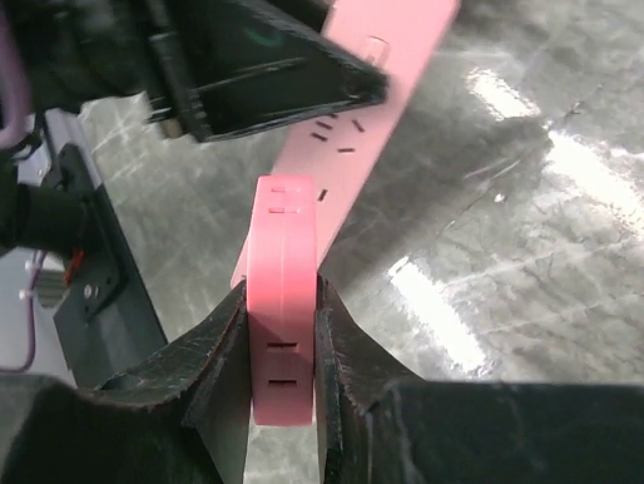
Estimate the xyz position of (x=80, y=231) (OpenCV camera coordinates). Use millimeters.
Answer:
(-232, -10, 463)

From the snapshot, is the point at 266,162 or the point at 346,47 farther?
the point at 266,162

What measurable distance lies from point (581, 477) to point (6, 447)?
37 millimetres

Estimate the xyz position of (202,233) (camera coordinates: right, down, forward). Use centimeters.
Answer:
(-9.5, -0.7, 38.9)

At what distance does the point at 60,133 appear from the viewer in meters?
0.548

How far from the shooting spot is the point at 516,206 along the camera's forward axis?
10.03 inches

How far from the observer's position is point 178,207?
1.349 ft

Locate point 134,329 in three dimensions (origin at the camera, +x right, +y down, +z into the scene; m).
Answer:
(-0.159, 0.074, 0.414)

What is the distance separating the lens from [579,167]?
24.0 centimetres

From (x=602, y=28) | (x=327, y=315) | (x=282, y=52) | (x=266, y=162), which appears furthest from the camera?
(x=266, y=162)

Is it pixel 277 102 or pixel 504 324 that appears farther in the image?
pixel 504 324

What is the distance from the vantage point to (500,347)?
248mm

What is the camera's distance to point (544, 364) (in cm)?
23.6

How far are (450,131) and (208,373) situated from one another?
0.236m

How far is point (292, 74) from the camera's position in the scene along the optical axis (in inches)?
8.26

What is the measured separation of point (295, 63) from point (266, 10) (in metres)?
0.024

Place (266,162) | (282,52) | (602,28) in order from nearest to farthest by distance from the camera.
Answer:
(282,52) → (602,28) → (266,162)

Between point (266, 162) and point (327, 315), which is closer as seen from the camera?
point (327, 315)

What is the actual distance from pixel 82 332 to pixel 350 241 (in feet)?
0.973

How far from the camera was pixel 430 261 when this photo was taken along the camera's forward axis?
0.907 feet

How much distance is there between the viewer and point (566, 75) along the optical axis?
0.821 feet

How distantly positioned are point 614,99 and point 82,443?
0.269m

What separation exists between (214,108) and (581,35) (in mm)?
187
